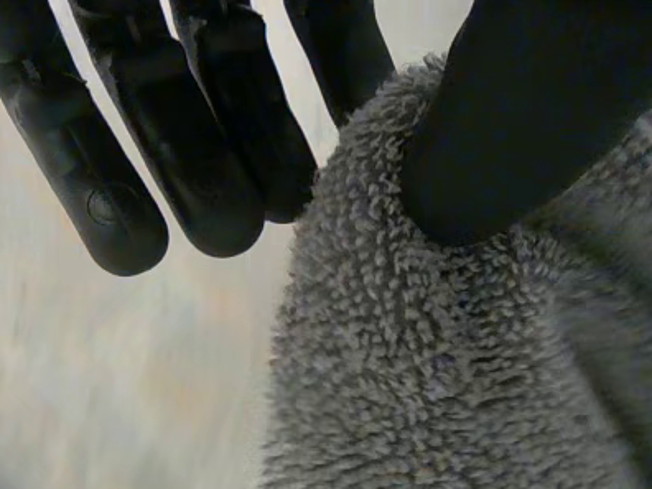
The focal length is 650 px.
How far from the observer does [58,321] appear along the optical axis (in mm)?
559

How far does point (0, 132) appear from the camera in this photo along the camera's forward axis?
22.94 inches

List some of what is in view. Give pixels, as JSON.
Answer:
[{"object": "grey fluffy towel", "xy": [511, 438]}]

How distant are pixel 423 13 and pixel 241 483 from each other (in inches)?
16.88

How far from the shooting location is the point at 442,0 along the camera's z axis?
1.851ft

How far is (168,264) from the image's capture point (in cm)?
55.6

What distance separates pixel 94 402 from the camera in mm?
550

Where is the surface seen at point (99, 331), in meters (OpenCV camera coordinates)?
(-0.199, 0.077, 0.556)

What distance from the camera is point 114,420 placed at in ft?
1.793

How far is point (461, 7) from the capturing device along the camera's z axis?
22.19 inches

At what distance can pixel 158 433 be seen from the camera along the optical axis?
1.780ft

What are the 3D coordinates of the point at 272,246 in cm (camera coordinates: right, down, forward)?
(-4.6, 0.2, 55.2)

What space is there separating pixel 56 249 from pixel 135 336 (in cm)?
10.8

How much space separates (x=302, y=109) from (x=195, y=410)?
10.80 inches
